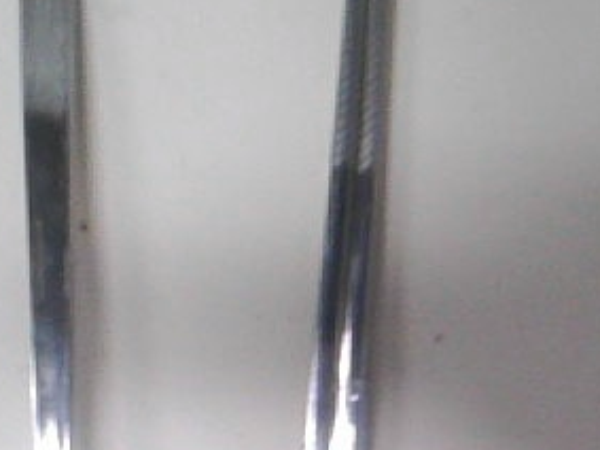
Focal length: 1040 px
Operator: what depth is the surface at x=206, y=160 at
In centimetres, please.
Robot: 18.0 centimetres
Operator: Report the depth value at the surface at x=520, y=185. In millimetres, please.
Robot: 174 millimetres
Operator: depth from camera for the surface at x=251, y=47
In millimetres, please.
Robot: 177 millimetres
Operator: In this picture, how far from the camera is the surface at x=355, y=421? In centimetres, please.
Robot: 18.1 centimetres
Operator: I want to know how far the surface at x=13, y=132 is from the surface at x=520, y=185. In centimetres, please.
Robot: 8.6 centimetres
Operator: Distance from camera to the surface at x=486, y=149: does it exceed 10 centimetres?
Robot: yep
